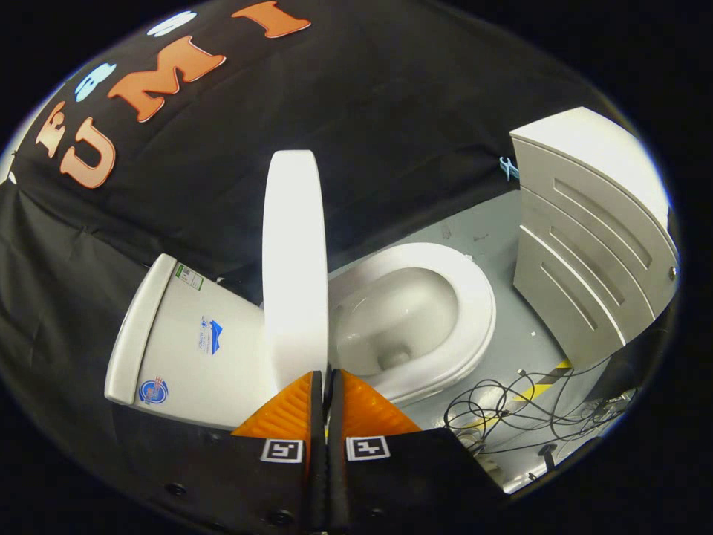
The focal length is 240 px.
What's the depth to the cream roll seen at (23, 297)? no cream roll in view
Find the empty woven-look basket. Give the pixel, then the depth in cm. not in this picture
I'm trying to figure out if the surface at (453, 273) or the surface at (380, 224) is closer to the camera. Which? the surface at (453, 273)
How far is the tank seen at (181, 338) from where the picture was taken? 33.6 cm
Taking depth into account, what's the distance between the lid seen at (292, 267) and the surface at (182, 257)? 122.3 cm
